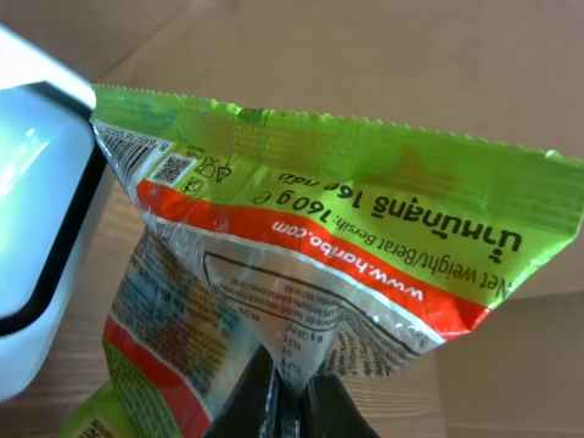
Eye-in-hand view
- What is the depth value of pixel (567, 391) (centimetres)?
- 57.6 cm.
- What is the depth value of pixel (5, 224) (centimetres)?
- 12.7 cm.
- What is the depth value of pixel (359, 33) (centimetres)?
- 20.1 cm.
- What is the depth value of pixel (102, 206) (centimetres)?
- 15.5 cm.
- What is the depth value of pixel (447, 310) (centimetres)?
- 7.7 cm.
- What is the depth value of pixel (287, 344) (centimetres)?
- 8.0 cm.
